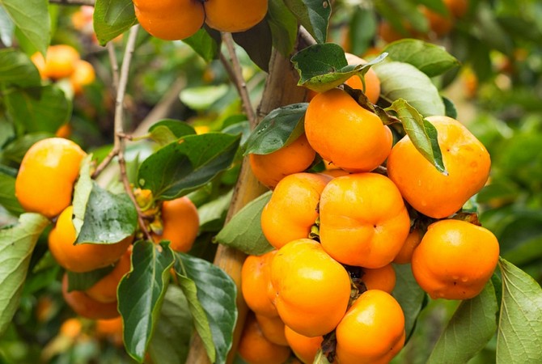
Width of the twig at x=239, y=78 please. Tell me briefly.
Answer:
0.9 cm
Could you tell me whether the persimmon at x=435, y=182 would fit into a gap 14 cm wide?
Answer:
Yes
Please tell me the depth of the green leaf at x=187, y=164 as seen from the camera. Answer in a sentence.
Answer:
That's 83.7 cm.
